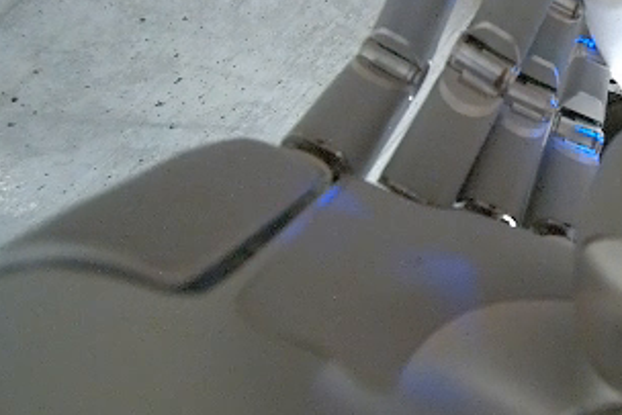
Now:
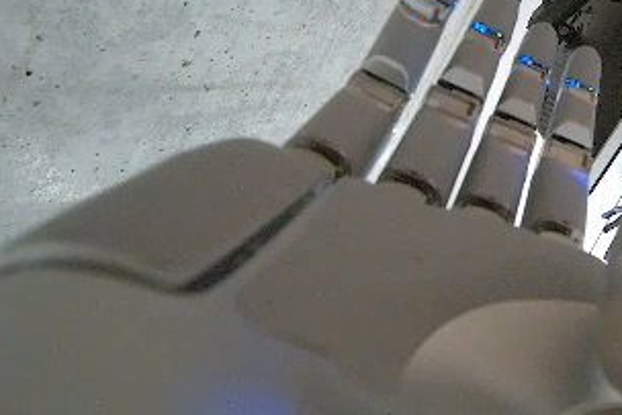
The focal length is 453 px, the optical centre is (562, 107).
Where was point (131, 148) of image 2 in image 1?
[81, 172]
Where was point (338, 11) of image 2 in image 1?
[316, 72]
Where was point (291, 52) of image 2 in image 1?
[261, 102]
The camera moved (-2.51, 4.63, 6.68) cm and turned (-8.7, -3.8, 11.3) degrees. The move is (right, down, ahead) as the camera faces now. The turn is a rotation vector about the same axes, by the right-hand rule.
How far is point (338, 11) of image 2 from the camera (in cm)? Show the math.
Match in image 1: (316, 72)
Lens distortion: small, but non-square pixels can throw off triangulation
Depth by eye ≈ 72.8 cm
